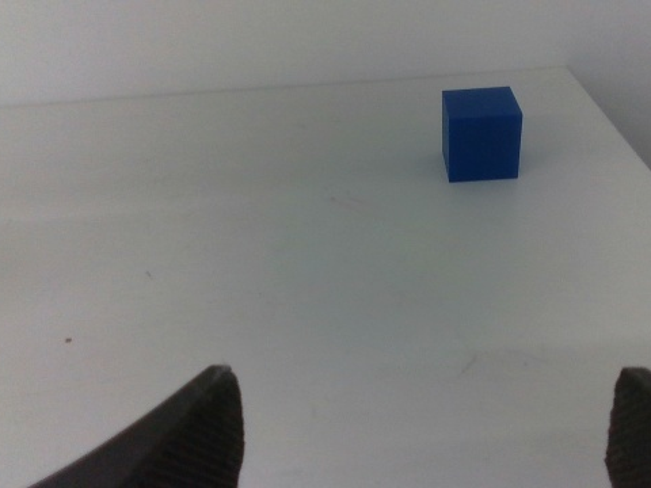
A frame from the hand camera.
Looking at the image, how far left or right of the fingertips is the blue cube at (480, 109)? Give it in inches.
2.1 in to the right
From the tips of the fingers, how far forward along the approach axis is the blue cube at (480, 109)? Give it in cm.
33.8 cm
